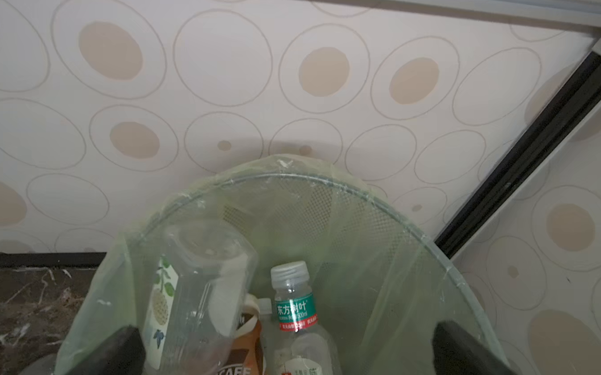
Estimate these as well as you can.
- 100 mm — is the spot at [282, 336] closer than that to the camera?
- No
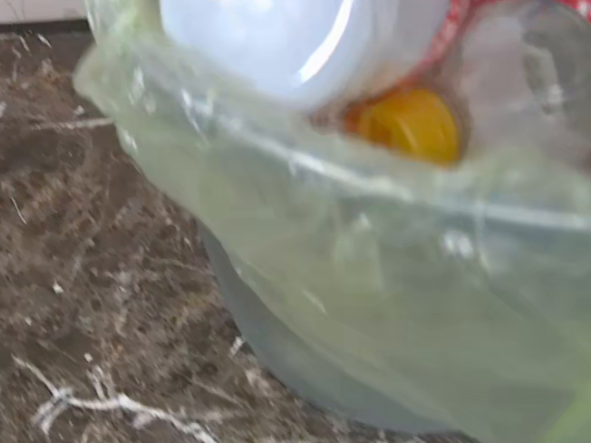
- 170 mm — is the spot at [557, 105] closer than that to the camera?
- No
